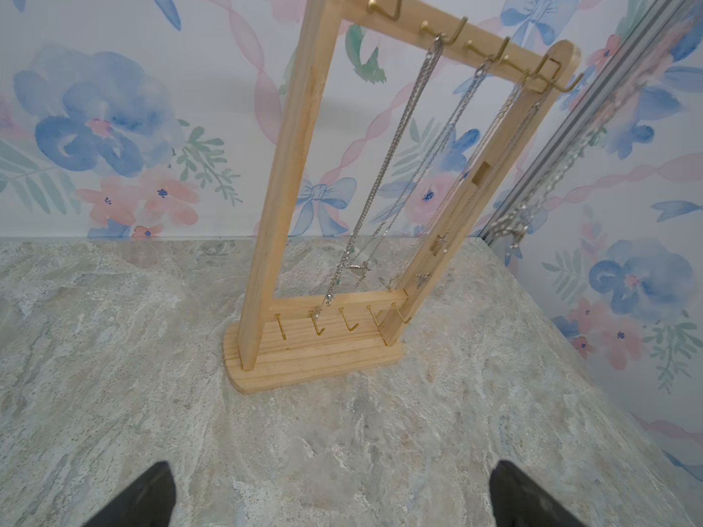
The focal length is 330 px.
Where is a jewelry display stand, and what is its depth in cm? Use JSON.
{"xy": [297, 339], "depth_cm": 43.8}
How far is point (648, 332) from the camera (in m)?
0.60
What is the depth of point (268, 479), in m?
0.34
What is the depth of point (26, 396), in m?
0.31
